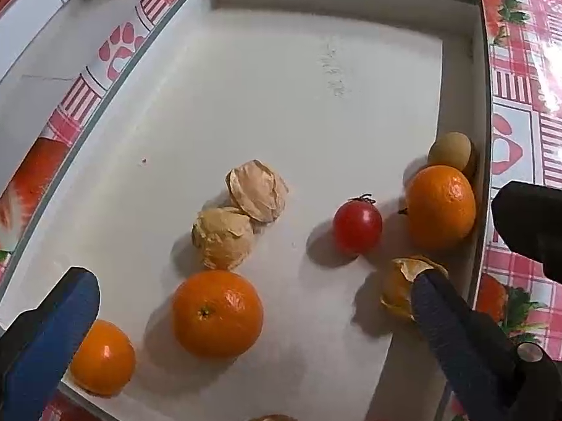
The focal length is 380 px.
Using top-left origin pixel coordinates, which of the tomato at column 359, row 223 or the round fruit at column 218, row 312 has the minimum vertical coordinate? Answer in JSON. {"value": "the tomato"}
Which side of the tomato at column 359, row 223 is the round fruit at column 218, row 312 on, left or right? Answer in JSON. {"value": "left"}
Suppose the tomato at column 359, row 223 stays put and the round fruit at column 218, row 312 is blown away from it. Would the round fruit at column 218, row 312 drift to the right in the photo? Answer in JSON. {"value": "no"}
